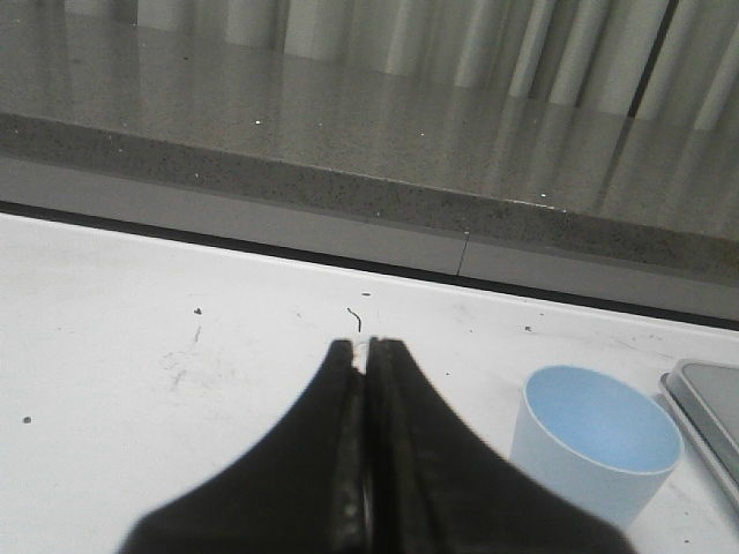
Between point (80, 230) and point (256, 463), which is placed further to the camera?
point (80, 230)

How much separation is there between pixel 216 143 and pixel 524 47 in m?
0.747

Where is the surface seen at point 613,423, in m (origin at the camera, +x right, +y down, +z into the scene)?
(0.134, 0.094, 0.314)

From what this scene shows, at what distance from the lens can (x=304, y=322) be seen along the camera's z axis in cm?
45.4

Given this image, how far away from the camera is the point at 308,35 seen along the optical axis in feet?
3.477

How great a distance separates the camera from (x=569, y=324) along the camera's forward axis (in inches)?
20.70

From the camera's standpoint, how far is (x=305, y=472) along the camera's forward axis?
70 mm

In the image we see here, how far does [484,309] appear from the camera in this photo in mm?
523

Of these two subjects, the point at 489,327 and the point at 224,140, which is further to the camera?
the point at 224,140

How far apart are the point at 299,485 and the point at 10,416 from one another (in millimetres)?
327

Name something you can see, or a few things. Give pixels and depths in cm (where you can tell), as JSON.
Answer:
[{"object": "pale blue cup", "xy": [595, 455]}, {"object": "grey ledge", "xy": [348, 184], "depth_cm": 51.2}]

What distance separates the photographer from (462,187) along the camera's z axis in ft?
1.721

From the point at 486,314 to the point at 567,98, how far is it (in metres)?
0.744

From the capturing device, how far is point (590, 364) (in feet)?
1.547

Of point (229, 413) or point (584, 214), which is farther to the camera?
point (584, 214)

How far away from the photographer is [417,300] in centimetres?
51.7

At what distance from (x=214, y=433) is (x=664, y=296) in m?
0.447

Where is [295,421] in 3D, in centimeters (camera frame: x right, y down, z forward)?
(-1.1, 2.6, 8.6)
